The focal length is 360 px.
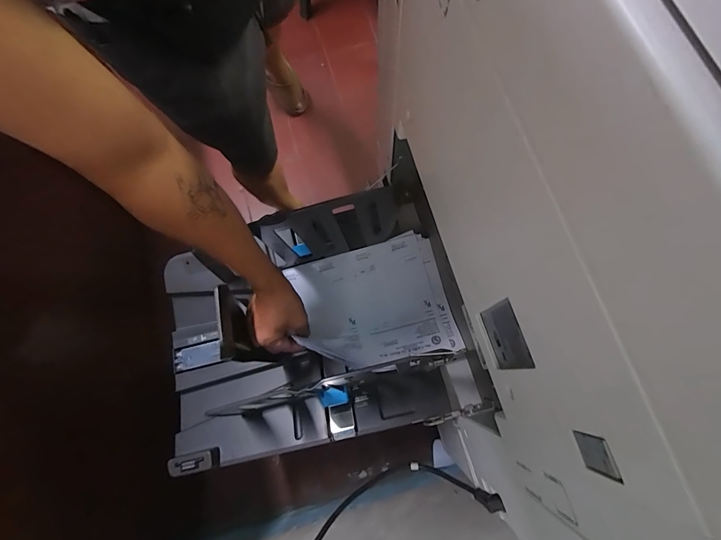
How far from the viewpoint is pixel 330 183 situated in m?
1.232

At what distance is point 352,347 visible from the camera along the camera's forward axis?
606 millimetres

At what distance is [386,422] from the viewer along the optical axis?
572mm

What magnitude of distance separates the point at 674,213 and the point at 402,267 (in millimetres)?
549

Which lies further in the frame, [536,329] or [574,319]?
[536,329]

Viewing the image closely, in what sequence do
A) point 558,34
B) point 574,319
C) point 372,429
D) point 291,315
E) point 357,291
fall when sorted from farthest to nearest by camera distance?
point 357,291 → point 372,429 → point 291,315 → point 574,319 → point 558,34

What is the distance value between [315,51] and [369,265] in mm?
1057

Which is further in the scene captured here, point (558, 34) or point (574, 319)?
point (574, 319)

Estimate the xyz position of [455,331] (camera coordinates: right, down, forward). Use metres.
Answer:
(0.163, 0.107, 0.623)

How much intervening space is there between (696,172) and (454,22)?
0.625ft

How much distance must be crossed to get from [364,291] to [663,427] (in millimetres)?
525

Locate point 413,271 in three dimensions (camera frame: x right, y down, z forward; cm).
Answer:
(9.6, 0.3, 66.0)

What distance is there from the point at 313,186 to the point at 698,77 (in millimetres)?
1181

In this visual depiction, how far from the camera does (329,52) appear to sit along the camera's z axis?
137.8cm

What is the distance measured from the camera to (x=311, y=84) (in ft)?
4.212

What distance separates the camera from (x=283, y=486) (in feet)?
3.130

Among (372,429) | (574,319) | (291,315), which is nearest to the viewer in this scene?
(574,319)

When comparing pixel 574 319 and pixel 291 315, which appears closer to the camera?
pixel 574 319

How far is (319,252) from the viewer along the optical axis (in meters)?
0.648

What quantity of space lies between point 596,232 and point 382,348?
483 millimetres

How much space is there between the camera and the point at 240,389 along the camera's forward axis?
69.6 centimetres

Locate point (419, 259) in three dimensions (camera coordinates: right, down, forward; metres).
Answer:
(0.108, -0.019, 0.662)

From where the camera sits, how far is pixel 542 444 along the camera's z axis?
27.1cm
